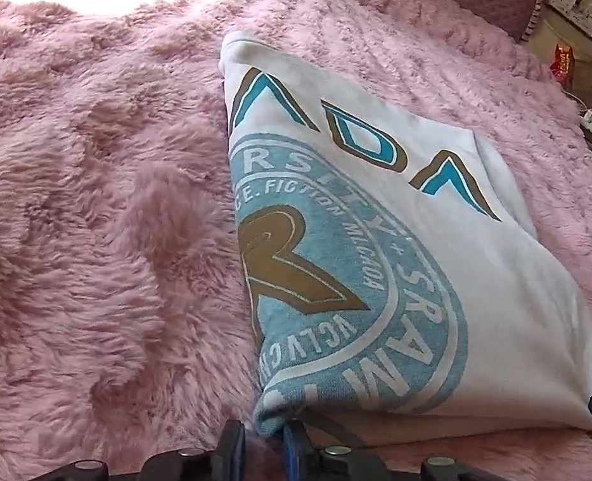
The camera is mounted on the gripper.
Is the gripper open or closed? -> The gripper looks nearly closed, with only a small gap between its fingers.
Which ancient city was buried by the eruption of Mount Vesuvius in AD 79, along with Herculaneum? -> Pompeii
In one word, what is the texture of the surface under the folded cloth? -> Fluffy
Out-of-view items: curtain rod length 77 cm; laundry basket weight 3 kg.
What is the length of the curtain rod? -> 77 cm
In terms of distance to the camera, which is greater: the white shirt near column 399, row 250 or the point at column 450, row 4? -> That's the point at column 450, row 4.
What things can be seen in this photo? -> A folded printed garment on a fluffy blanket, the black gripper fingers, and a small red item in the top right corner.
